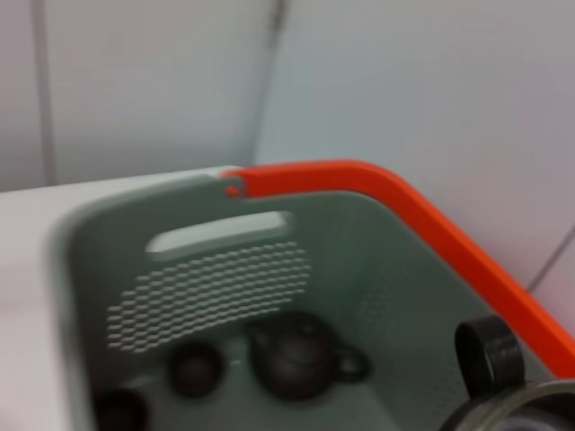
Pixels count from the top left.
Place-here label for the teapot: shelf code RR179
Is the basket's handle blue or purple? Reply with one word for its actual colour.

Red

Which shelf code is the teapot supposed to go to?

The teapot should go to shelf code RR179.

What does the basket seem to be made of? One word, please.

Plastic

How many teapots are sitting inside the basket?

Just one teapot

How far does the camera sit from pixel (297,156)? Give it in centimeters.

Approximately 68.3 centimeters.

